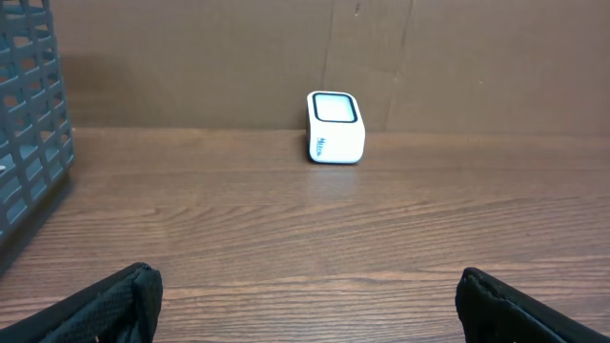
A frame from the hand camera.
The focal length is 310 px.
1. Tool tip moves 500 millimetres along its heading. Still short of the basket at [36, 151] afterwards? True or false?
false
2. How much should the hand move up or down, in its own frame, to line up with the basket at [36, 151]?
46 millimetres down
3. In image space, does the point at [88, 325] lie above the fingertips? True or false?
false
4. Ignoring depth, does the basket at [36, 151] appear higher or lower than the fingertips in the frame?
higher
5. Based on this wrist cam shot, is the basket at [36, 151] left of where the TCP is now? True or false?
true
